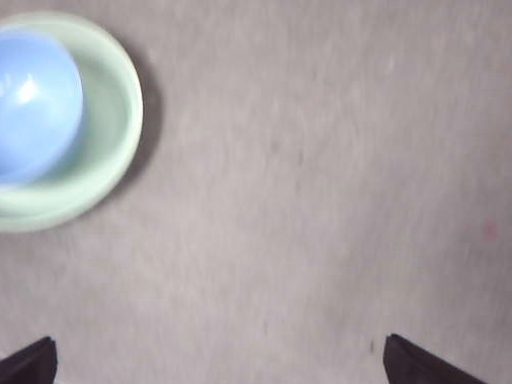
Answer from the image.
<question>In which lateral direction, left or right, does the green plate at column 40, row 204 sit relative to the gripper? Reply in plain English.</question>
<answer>The answer is left.</answer>
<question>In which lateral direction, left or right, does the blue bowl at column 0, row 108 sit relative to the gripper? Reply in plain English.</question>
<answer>The answer is left.</answer>
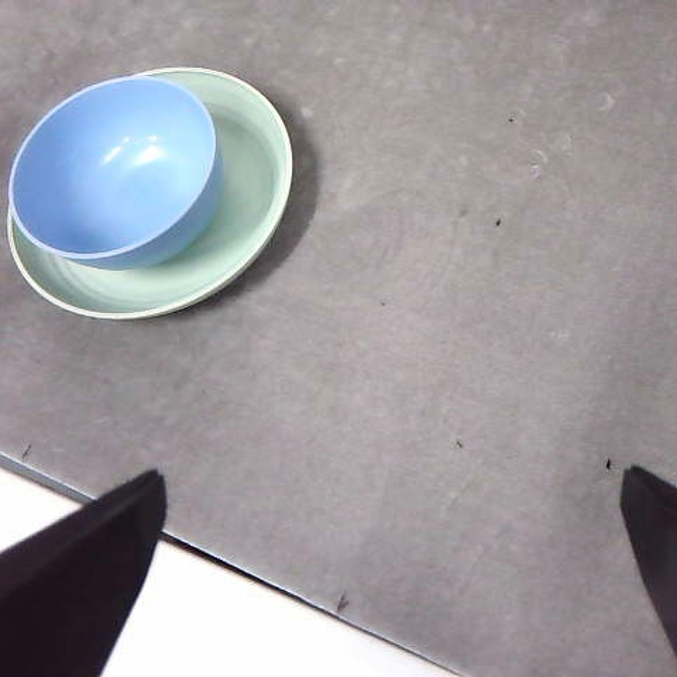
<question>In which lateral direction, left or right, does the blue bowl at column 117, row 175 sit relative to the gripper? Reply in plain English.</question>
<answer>The answer is left.</answer>
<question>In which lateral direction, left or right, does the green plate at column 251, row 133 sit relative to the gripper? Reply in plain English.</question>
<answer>The answer is left.</answer>
